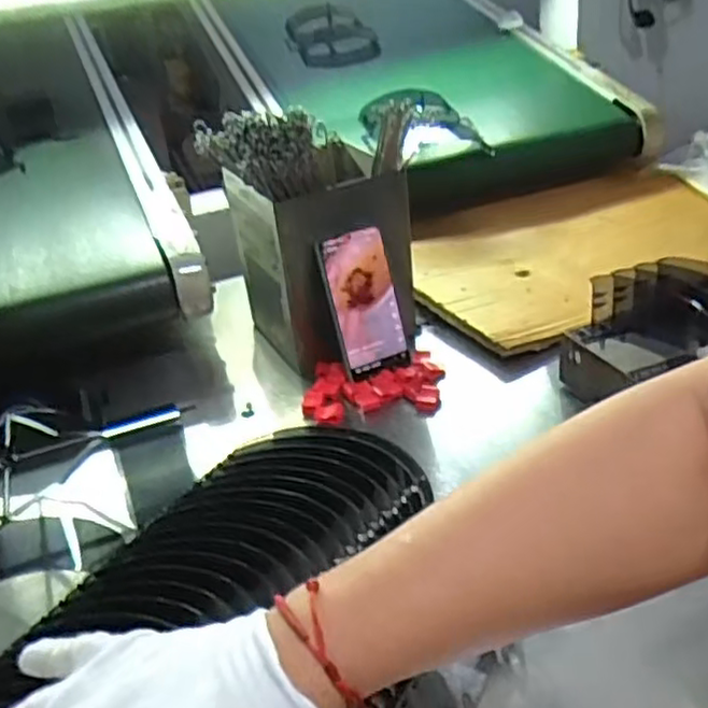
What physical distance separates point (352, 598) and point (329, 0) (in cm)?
115.7

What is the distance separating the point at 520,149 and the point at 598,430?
0.88 metres

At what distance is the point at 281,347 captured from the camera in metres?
0.86

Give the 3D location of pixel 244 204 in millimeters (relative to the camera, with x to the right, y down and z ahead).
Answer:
(-132, -181, 907)

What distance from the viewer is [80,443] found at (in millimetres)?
678

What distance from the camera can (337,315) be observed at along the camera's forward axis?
77.4cm

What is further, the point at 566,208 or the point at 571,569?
the point at 566,208

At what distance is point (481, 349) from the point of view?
82.1cm

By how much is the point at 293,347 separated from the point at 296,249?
0.424 ft

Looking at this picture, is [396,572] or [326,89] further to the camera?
[326,89]

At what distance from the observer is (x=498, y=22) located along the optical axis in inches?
56.91

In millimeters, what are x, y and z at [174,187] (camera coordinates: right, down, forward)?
(-226, -210, 944)

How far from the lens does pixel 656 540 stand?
1.037ft

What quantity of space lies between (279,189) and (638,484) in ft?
1.56

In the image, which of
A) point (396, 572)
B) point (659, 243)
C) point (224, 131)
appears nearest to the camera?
point (396, 572)

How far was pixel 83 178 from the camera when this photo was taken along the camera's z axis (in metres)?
0.95

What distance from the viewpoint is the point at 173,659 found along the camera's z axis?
0.32m

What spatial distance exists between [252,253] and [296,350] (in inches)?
7.72

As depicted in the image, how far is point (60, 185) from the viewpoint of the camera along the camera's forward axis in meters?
0.95

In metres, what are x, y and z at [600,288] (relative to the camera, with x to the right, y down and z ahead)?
(0.228, -0.060, 0.692)

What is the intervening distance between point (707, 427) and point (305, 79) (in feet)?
3.92

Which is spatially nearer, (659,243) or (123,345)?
(123,345)

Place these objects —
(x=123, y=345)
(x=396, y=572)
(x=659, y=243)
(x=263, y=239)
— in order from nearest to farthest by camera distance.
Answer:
(x=396, y=572) < (x=123, y=345) < (x=263, y=239) < (x=659, y=243)
